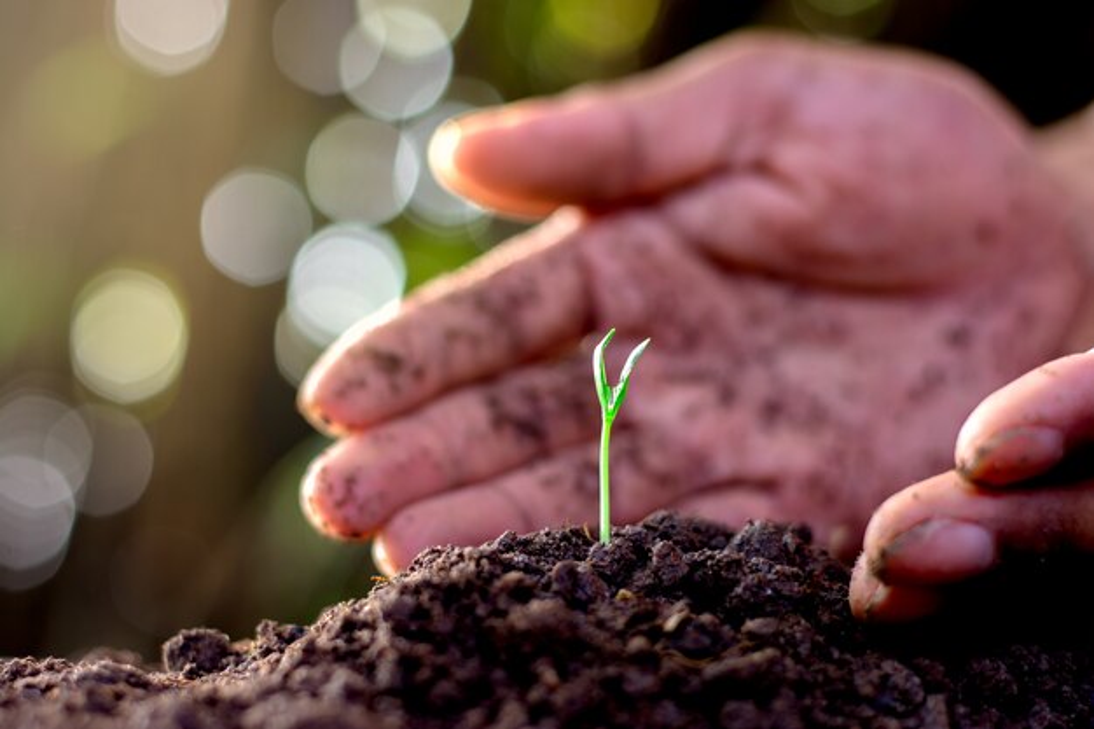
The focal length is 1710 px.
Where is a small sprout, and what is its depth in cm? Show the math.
Pixel: (609, 418)
Opposite edges: (602, 542), (614, 329)
Apparent size = √((614 - 602)² + (542 - 329)²) = 213 px
Physical size ≈ 4.2 cm
Depth = focal length × physical size / apparent size = 1710 × 4.2 / 213 = 33.7 cm
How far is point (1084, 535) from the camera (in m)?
0.33
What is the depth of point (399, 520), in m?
0.40
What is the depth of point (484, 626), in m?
0.30
